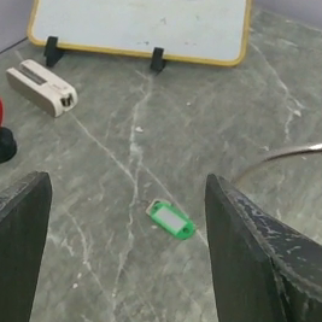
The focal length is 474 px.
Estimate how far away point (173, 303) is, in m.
0.399
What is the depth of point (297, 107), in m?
0.582
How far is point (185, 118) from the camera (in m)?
0.572
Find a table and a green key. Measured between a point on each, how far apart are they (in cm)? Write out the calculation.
Table: at (123, 139), depth ≈ 54.9 cm
Green key: at (171, 220), depth ≈ 45.9 cm
Offset in the image plane ≈ 9.2 cm
Depth offset = 54.9 - 45.9 = 9.0 cm
Total distance = sqrt(offset in the image plane^2 + depth offset^2) = sqrt(9.2^2 + 9.0^2) = 12.9 cm
